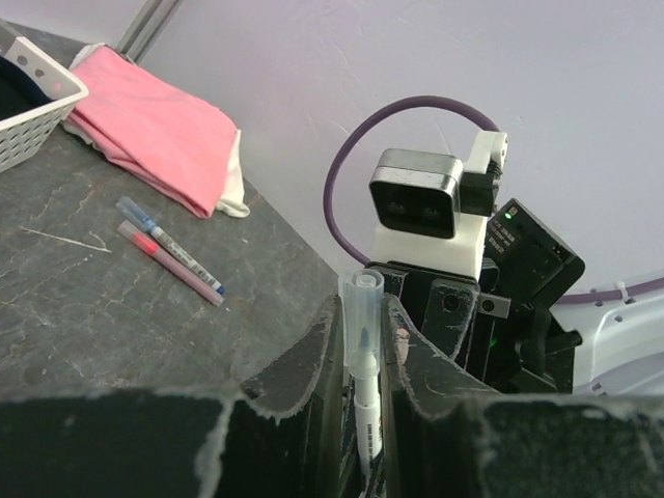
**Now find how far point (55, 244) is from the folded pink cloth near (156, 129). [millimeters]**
228 mm.

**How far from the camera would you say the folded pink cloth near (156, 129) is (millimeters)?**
555 mm.

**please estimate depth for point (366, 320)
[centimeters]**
14.0 cm.

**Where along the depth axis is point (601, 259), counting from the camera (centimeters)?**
65.3 cm.

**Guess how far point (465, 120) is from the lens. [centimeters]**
66.6 cm.

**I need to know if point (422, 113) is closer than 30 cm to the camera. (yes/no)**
No.

